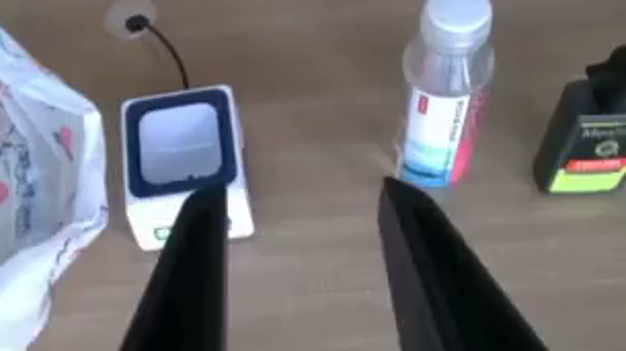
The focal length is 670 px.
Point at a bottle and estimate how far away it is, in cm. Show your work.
Position in the image: (446, 54)
Endpoints: (410, 85), (488, 87)
Size in the image = sqrt((488 - 410)^2 + (87 - 85)^2) = 78 px
True size ≈ 4.9 cm
Distance = focal length * true size / size in the image = 670 * 4.9 / 78 = 42.1 cm
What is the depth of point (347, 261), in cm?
53.7
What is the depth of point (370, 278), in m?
0.53
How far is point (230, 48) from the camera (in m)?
0.69
